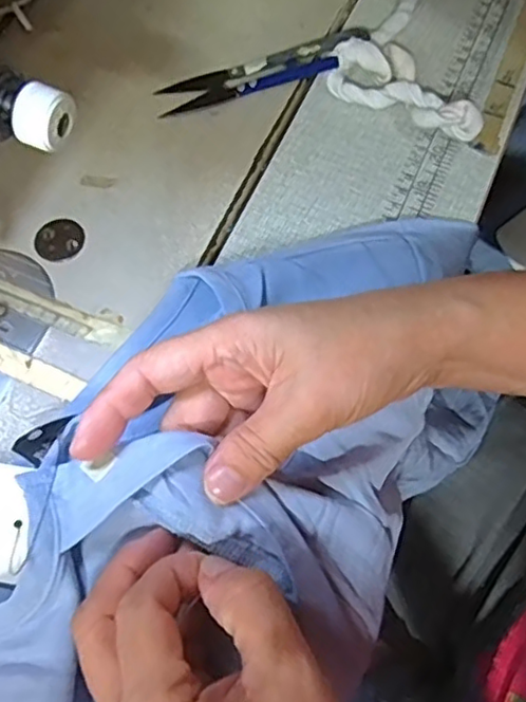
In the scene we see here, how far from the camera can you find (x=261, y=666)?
0.21 meters

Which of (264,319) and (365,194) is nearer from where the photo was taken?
(264,319)

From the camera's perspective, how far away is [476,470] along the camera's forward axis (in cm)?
44.7

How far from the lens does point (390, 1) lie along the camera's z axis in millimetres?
400

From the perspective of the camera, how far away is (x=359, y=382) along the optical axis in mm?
242

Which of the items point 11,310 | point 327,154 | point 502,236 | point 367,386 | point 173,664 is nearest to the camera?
point 173,664

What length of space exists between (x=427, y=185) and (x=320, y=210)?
6.0cm

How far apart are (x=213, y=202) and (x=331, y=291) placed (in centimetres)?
8.1

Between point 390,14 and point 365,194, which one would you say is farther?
point 390,14

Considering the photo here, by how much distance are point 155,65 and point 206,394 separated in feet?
0.71

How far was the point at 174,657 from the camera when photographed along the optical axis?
21.2 cm

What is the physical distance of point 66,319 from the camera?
1.056 ft

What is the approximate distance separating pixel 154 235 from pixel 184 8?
155 millimetres

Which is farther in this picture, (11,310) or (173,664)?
(11,310)

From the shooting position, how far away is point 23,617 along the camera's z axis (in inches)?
9.73

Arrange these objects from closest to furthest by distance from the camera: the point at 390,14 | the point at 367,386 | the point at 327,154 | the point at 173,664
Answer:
the point at 173,664 → the point at 367,386 → the point at 327,154 → the point at 390,14

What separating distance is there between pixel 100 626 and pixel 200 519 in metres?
0.05

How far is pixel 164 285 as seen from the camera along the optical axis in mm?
329

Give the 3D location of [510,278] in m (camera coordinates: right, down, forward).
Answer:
(0.104, -0.030, 0.276)

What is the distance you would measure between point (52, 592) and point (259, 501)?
81 mm

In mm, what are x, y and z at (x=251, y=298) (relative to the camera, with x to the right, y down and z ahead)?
(-5, -24, 306)

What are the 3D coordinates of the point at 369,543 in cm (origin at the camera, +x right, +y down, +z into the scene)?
(4.4, 8.0, 27.7)

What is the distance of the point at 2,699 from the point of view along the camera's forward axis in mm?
238
